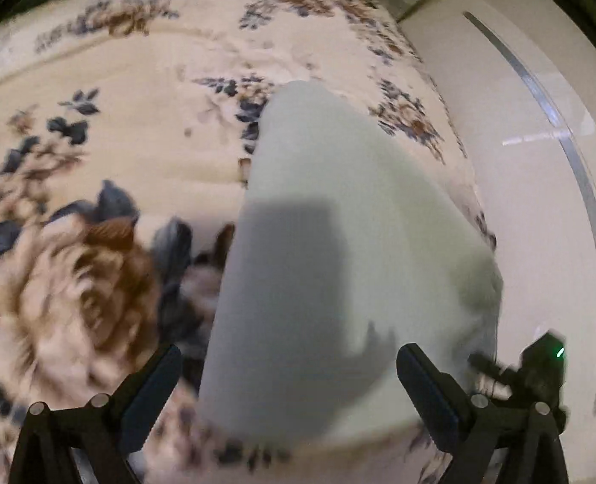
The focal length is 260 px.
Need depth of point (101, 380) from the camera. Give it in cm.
approximately 13.2 cm
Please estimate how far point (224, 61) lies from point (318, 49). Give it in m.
approximately 0.198 m
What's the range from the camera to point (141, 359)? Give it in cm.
approximately 15.5 cm
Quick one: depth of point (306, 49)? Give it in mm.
approximately 362 mm
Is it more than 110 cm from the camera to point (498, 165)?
nope
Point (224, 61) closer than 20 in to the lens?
yep
